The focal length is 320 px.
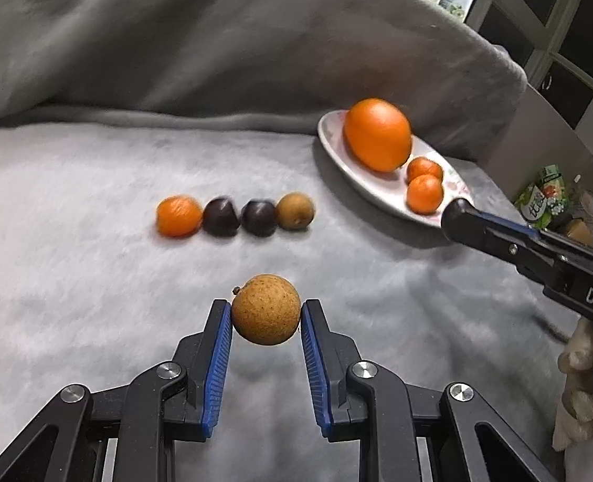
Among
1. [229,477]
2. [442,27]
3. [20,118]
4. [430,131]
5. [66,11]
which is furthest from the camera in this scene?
[430,131]

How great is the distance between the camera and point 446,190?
0.324m

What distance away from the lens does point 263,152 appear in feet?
0.904

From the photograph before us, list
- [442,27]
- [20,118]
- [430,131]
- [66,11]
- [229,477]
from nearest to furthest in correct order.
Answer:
[229,477] → [66,11] → [20,118] → [442,27] → [430,131]

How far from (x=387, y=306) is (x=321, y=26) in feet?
0.780

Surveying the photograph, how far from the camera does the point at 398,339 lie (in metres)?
0.191

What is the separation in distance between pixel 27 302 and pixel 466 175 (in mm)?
513

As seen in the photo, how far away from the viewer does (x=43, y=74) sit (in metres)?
0.168

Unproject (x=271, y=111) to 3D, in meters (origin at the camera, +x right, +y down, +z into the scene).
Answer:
(-0.024, -0.131, 0.308)

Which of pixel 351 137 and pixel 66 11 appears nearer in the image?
pixel 66 11

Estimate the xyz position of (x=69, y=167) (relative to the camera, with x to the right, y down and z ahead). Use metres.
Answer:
(-0.162, -0.051, 0.185)

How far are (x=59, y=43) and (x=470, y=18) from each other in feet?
5.194

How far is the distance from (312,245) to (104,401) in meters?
0.173

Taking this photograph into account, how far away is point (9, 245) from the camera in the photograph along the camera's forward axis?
0.132 metres

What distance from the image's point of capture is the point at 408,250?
0.259 meters

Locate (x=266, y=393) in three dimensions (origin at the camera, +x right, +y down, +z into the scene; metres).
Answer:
(-0.013, 0.074, 0.144)

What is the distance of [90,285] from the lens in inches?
5.65

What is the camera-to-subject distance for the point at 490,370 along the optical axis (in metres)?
0.196

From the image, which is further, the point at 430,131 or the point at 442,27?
the point at 430,131

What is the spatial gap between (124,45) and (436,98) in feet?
1.188

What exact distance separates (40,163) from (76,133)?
0.153ft

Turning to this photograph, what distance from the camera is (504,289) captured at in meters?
0.269

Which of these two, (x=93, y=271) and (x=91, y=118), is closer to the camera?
(x=93, y=271)
